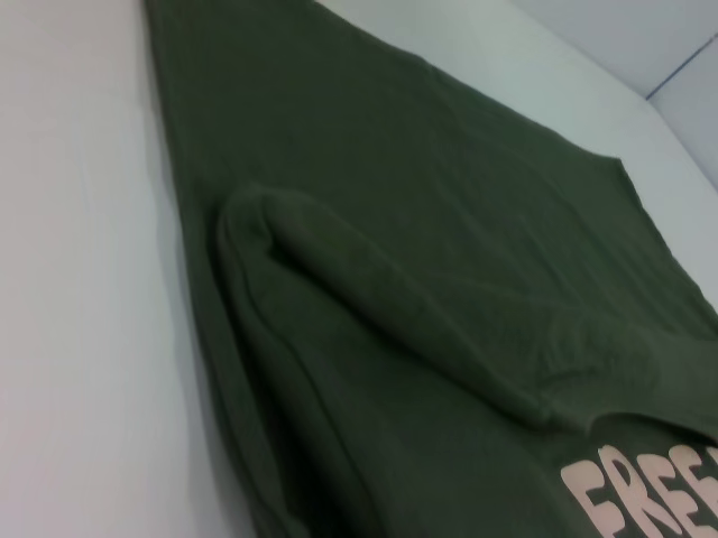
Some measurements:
* **less depth (the shirt at 427,281 vs the spot at 627,348):** the shirt at 427,281
* **range to the spot at 515,430:** 295 millimetres
* **the spot at 576,251 depth beyond the spot at 166,489:** 294 millimetres
* **the lettering at 645,499 distance from viewpoint:** 325 millimetres
* **range to the spot at 318,43:** 447 millimetres
